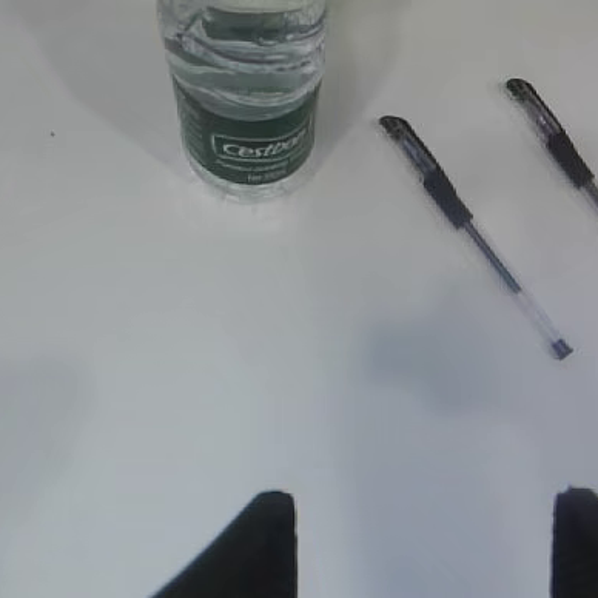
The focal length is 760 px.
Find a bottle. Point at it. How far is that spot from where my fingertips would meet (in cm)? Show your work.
Where the fingertips would meet: pixel (426, 545), depth: about 12.0 cm
Bottle: pixel (245, 57), depth: about 26.3 cm
Forward = object depth - fingertip depth = 26.3 - 12.0 = 14.3 cm
Right of the fingertips: about -6.0 cm
Down from the fingertips: about -13.1 cm
Distance = sqrt(forward^2 + right^2 + down^2) = sqrt(14.3^2 + (-6.0)^2 + (-13.1)^2) = 20.3 cm
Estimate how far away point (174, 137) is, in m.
0.365
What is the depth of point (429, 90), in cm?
39.7
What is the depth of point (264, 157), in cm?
31.6
